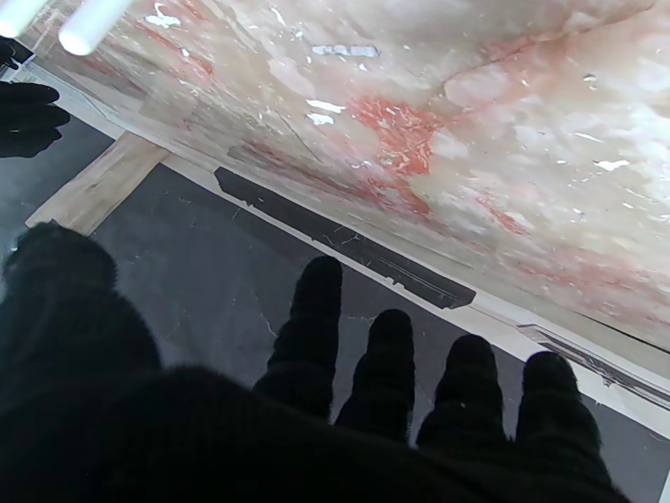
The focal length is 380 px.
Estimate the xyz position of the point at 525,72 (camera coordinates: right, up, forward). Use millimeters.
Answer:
(84, 78, 162)

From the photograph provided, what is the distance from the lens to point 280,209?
711 mm

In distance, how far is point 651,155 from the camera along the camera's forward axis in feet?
0.542

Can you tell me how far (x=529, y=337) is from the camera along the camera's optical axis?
51.1cm

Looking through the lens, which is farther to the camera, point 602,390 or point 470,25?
point 602,390

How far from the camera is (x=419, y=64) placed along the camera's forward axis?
193mm

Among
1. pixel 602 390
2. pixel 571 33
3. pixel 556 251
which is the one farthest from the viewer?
pixel 602 390

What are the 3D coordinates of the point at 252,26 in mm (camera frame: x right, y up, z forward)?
(-51, 139, 235)

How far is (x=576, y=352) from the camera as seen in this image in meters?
0.475

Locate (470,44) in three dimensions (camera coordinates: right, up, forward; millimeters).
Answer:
(60, 91, 164)

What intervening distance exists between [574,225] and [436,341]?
33.6 centimetres

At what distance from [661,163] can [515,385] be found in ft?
1.335

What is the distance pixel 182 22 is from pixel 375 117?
15.1cm

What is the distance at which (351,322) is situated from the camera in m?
0.607

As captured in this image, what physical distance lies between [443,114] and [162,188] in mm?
743

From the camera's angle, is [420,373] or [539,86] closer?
[539,86]

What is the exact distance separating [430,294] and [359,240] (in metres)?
0.141

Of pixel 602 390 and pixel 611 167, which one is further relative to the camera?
pixel 602 390

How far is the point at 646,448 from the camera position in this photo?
42.5cm

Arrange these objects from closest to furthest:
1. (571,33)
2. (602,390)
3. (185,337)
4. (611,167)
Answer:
(571,33) < (611,167) < (602,390) < (185,337)

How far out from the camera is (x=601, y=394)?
45.7 centimetres

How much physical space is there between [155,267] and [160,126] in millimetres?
272

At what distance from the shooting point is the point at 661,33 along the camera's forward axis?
0.116 meters
